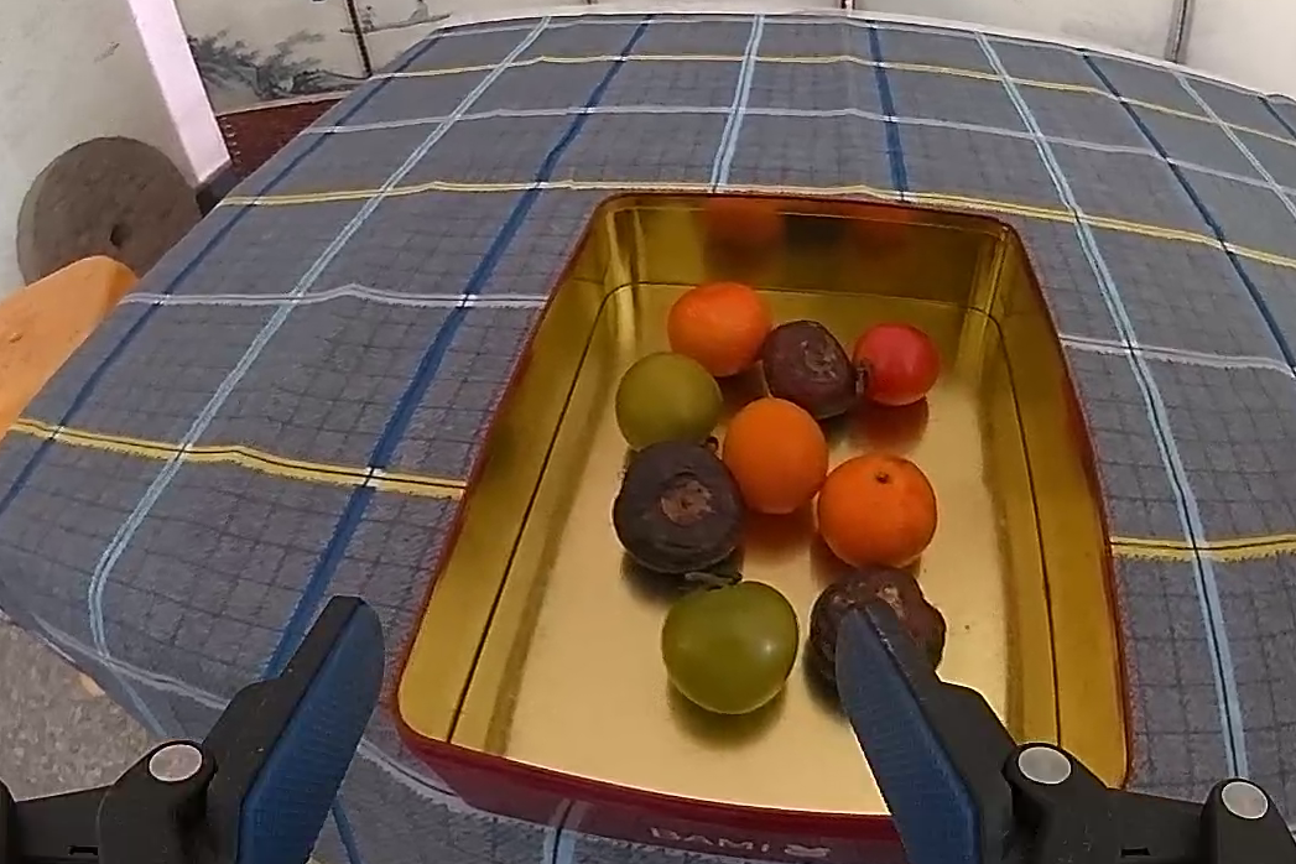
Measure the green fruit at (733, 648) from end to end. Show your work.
Real size ≈ 3.5 cm
Edge pixels: (661, 648), (796, 648)
Apparent size = 796 - 661 = 135 px
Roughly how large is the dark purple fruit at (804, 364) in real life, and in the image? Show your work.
Real size ≈ 3.7 cm
Edge pixels: (786, 324), (829, 417)
Apparent size = √((829 - 786)² + (417 - 324)²) = 102 px
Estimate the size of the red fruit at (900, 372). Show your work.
Real size ≈ 3.0 cm
Edge pixels: (884, 323), (910, 402)
Apparent size = √((910 - 884)² + (402 - 323)²) = 83 px
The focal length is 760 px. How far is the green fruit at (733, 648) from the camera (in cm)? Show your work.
Depth = focal length · real size / apparent size = 760 · 3.5 / 135 = 19.7 cm
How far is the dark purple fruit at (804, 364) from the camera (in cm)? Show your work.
Depth = focal length · real size / apparent size = 760 · 3.7 / 102 = 27.6 cm
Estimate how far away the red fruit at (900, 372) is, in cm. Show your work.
Depth = focal length · real size / apparent size = 760 · 3.0 / 83 = 27.5 cm
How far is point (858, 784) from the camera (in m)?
0.182
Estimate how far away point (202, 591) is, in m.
0.249
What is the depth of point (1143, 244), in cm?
33.3
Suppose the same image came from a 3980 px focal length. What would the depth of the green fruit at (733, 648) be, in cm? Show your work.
Depth = focal length · real size / apparent size = 3980 · 3.5 / 135 = 103.2 cm
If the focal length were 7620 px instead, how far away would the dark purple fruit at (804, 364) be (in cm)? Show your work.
Depth = focal length · real size / apparent size = 7620 · 3.7 / 102 = 276.4 cm
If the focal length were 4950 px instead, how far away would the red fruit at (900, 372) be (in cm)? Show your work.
Depth = focal length · real size / apparent size = 4950 · 3.0 / 83 = 178.9 cm
